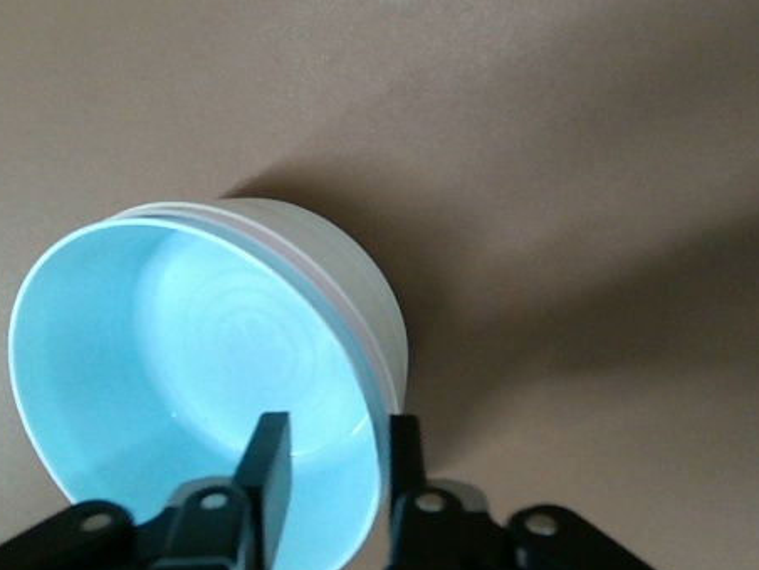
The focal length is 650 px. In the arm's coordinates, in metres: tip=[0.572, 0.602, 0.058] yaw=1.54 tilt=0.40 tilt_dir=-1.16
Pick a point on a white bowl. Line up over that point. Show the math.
White bowl: pixel (335, 254)
Where the gripper would land: (412, 350)
Offset right in the image ≈ -0.014 m
Offset up in the image ≈ 0.042 m
Image right, in the arm's axes = (cos(yaw), sin(yaw)) = (cos(1.54), sin(1.54)) = (0.031, 1.000)
Image up, in the arm's axes = (-sin(yaw), cos(yaw)) = (-1.000, 0.031)
Move = offset right × image right + offset up × image up = -0.014 × (0.031, 1.000) + 0.042 × (-1.000, 0.031) = (-0.042, -0.013) m
New position = tip + move = (0.572, 0.602) + (-0.042, -0.013) = (0.530, 0.589) m
Distance to move = √((-0.042)² + (-0.013)²) = 0.044 m
Lined up before moving (within 0.02 m)? 0.044 ≥ 0.02, so no
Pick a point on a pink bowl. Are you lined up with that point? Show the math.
Pink bowl: pixel (368, 335)
Where the gripper would land: (412, 350)
Offset right in the image ≈ 0.004 m
Offset up in the image ≈ 0.028 m
Image right, in the arm's axes = (cos(yaw), sin(yaw)) = (cos(1.54), sin(1.54)) = (0.031, 1.000)
Image up, in the arm's axes = (-sin(yaw), cos(yaw)) = (-1.000, 0.031)
Move = offset right × image right + offset up × image up = 0.004 × (0.031, 1.000) + 0.028 × (-1.000, 0.031) = (-0.028, 0.005) m
New position = tip + move = (0.572, 0.602) + (-0.028, 0.005) = (0.544, 0.607) m
Distance to move = √((-0.028)² + 0.005²) = 0.028 m
Lined up (within 0.02 m)? 0.028 ≥ 0.02, so no
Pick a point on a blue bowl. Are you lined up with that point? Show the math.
Blue bowl: pixel (178, 365)
Where the gripper would land: (412, 350)
Offset right in the image ≈ -0.078 m
Offset up in the image ≈ -0.008 m
Image right, in the arm's axes = (cos(yaw), sin(yaw)) = (cos(1.54), sin(1.54)) = (0.031, 1.000)
Image up, in the arm's axes = (-sin(yaw), cos(yaw)) = (-1.000, 0.031)
Move = offset right × image right + offset up × image up = -0.078 × (0.031, 1.000) + (-0.008) × (-1.000, 0.031) = (0.006, -0.078) m
New position = tip + move = (0.572, 0.602) + (0.006, -0.078) = (0.578, 0.524) m
Distance to move = √(0.006² + (-0.078)²) = 0.078 m
Lined up (within 0.02 m)? 0.078 ≥ 0.02, so no
